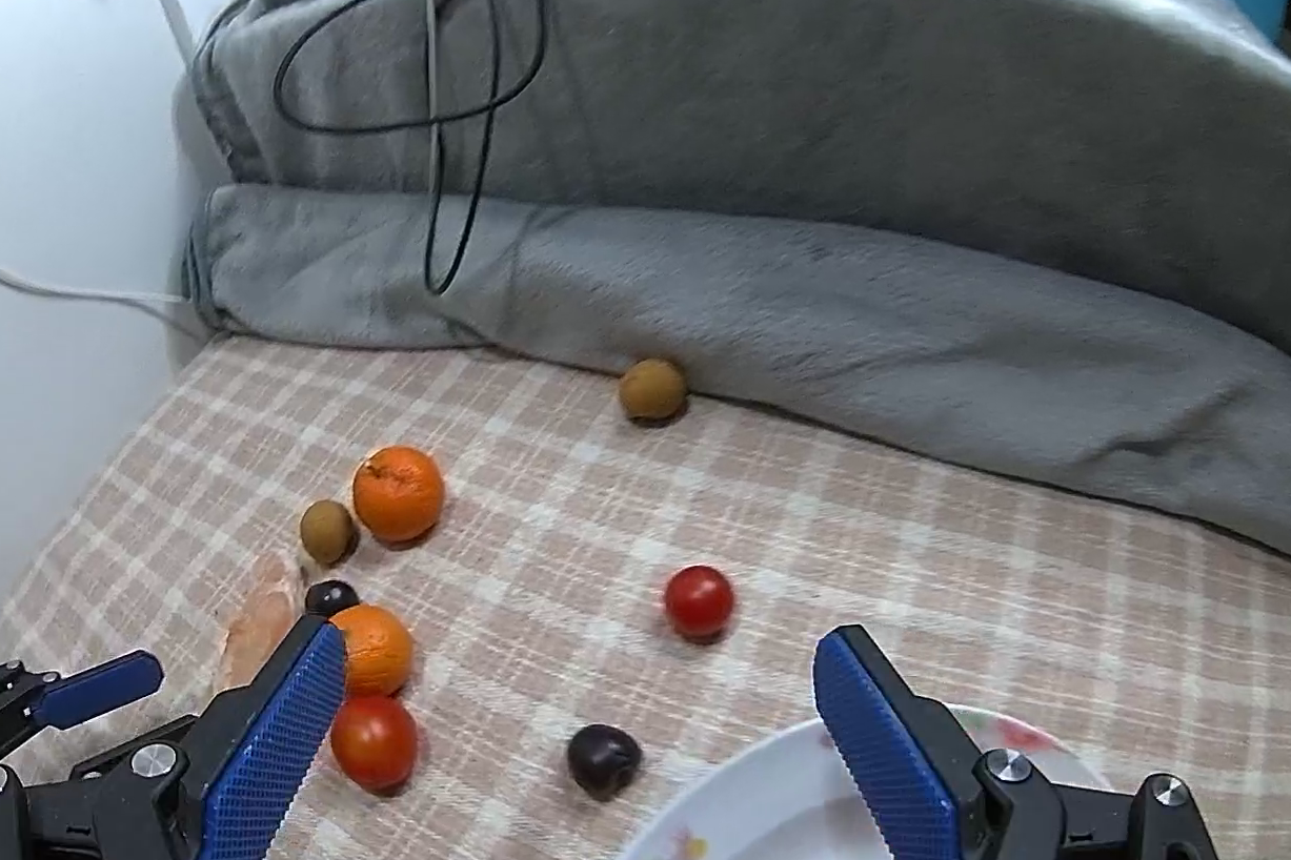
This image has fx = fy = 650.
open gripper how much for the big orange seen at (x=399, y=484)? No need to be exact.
0.04 m
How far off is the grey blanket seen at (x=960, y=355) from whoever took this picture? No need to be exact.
0.24 m
